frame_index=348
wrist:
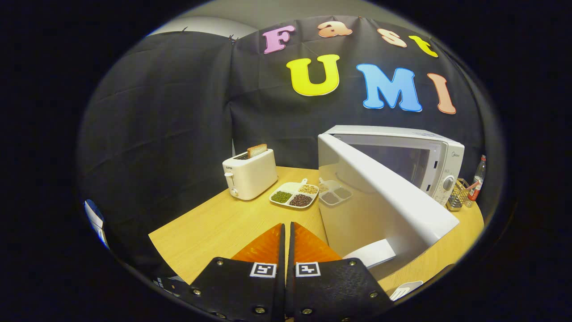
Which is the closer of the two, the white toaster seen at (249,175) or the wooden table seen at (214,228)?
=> The wooden table.
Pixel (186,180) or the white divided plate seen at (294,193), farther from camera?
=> Pixel (186,180).
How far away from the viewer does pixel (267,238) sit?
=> 11 centimeters.
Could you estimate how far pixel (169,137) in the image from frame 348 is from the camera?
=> 57 centimeters.
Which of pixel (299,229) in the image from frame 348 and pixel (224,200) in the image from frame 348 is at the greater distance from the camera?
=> Pixel (224,200) in the image from frame 348.
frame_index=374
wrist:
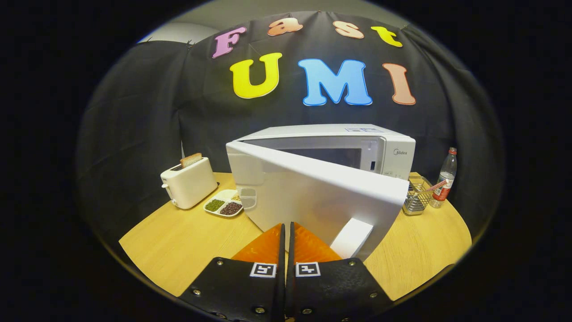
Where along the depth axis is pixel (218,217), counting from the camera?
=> 40 centimeters.
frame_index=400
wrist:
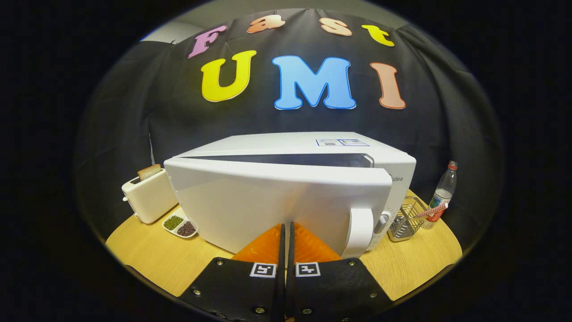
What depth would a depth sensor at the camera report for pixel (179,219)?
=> 34 centimeters.
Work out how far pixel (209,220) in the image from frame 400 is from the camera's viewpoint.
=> 20 centimeters.
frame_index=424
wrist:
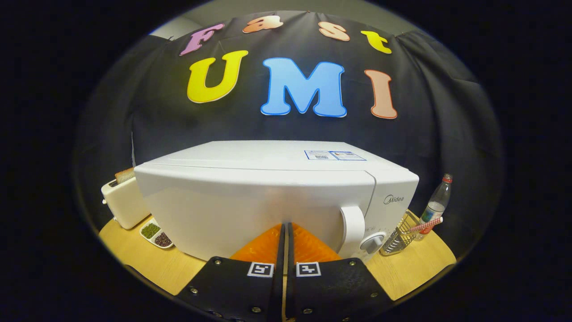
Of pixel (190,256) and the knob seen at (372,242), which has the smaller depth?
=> The knob seen at (372,242).
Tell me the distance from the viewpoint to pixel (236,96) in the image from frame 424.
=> 50 centimeters.
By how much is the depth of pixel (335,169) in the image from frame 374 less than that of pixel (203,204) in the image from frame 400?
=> 5 centimeters.
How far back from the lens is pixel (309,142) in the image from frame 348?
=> 78 centimeters.
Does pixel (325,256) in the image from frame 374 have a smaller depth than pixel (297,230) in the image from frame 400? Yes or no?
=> Yes.
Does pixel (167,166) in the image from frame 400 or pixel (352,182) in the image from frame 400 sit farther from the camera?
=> Pixel (167,166) in the image from frame 400.
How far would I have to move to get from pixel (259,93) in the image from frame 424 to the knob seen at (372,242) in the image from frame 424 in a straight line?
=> 62 centimeters.
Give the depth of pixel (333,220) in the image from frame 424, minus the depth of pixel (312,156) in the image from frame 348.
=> -67 centimeters.
